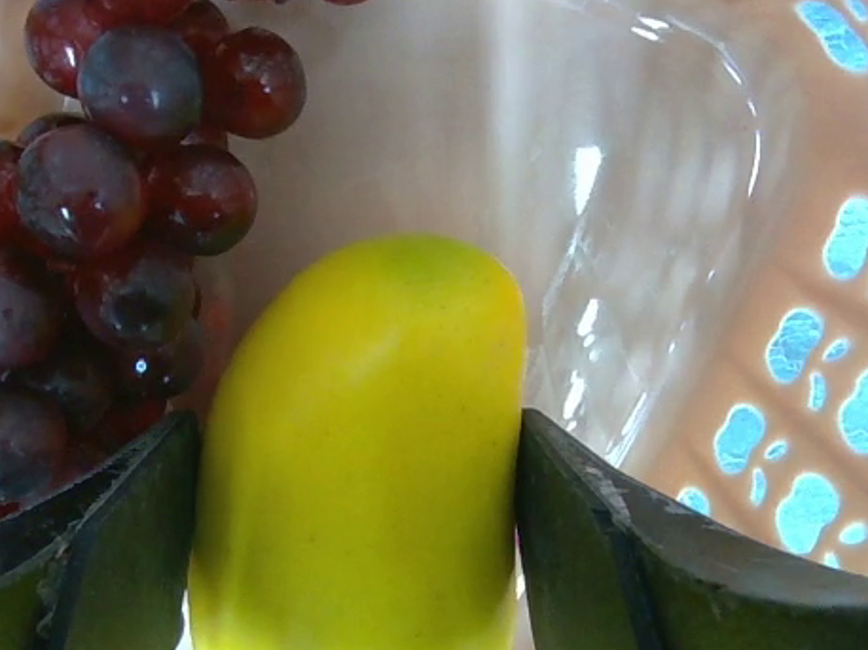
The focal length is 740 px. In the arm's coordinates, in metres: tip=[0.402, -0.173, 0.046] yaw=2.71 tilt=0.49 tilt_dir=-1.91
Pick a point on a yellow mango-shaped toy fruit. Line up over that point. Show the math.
Yellow mango-shaped toy fruit: pixel (351, 563)
Going straight down, the gripper lands at: (354, 425)
Gap right in the picture ≈ 0.002 m
Gap up in the picture ≈ -0.001 m
Picture right, in the arm's axes = (cos(yaw), sin(yaw)) = (cos(2.71), sin(2.71)) = (-0.908, 0.418)
Picture up, in the arm's axes = (-sin(yaw), cos(yaw)) = (-0.418, -0.908)
Move = gap right * picture right + gap up * picture up = 0.002 * (-0.908, 0.418) + (-0.001) * (-0.418, -0.908) = (-0.001, 0.002) m
Target = tip + move = (0.402, -0.173) + (-0.001, 0.002) = (0.401, -0.171) m
Length of the move = sqrt((-0.001)^2 + 0.002^2) = 0.002 m
Already lined up (within 0.02 m)? 0.002 < 0.02, so yes
